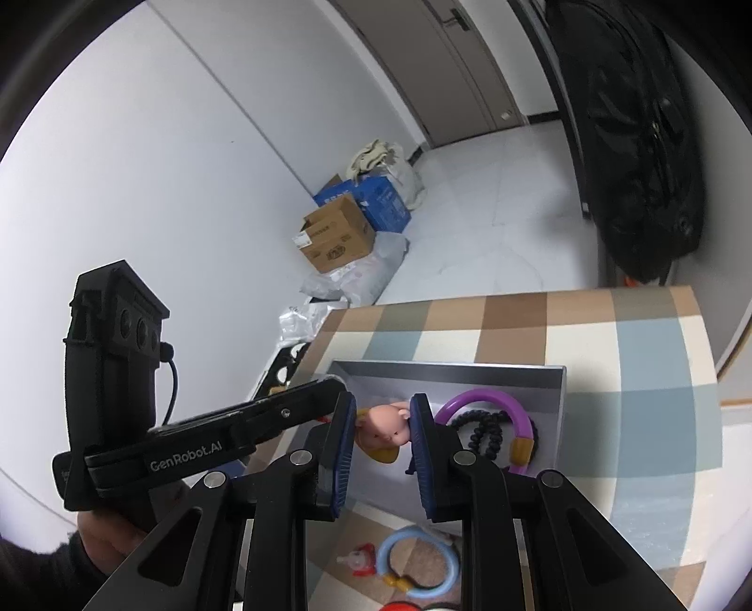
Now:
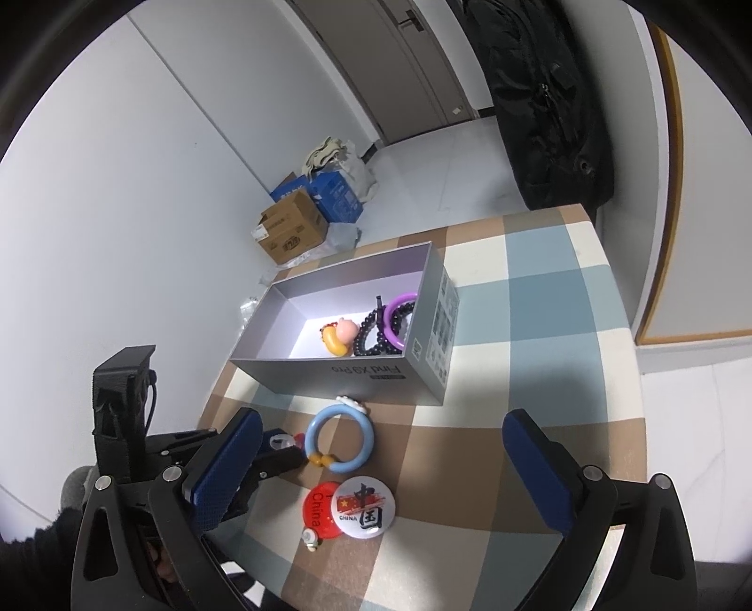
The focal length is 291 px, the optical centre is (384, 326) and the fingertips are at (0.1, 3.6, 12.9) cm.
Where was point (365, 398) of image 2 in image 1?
[453, 530]
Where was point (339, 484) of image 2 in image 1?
[417, 608]
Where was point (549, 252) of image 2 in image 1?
[661, 356]
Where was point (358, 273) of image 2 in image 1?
[462, 376]
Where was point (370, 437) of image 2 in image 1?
[456, 571]
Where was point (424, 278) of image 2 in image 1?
[561, 421]
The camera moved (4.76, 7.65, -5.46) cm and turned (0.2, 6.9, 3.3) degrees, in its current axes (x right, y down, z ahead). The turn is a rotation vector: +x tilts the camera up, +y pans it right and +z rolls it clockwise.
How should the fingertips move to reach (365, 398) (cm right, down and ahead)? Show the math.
Match in image 1: (453, 530)
Lens distortion: too large to triangulate
Depth by eye ≈ 21.0 cm
Right of the camera ≈ -1.4 cm
Down from the camera ≈ 5.4 cm
Offset = (right, down, depth) - fingertips = (-1.4, 5.4, 21.0) - (0.1, 3.6, 12.9) = (-1.5, 1.8, 8.1) cm
Between the fingers? no
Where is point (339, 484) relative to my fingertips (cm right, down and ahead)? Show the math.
Match in image 1: (417, 608)
Lens distortion: too large to triangulate
Depth by eye ≈ 17.7 cm
Right of the camera ≈ -3.1 cm
Down from the camera ≈ 10.9 cm
Offset = (right, down, depth) - fingertips = (-3.1, 10.9, 17.7) - (0.1, 3.6, 12.9) = (-3.2, 7.3, 4.8) cm
Between the fingers? no
